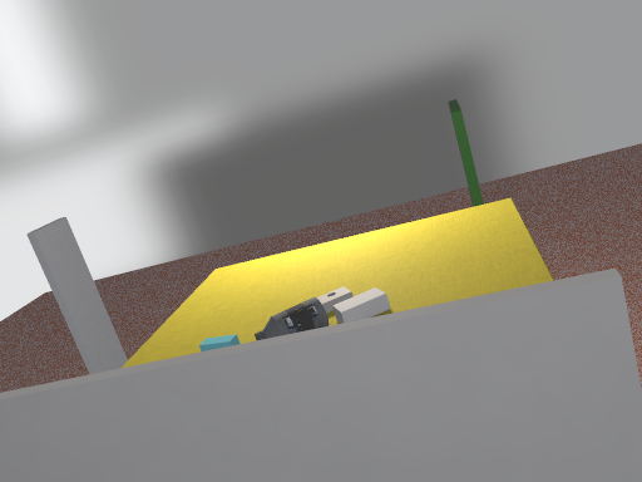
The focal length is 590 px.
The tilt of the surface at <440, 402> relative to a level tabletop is 90°.
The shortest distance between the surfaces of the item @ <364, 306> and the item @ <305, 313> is 2 cm.
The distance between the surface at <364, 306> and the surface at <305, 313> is 11 cm.
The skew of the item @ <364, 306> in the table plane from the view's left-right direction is 19°.
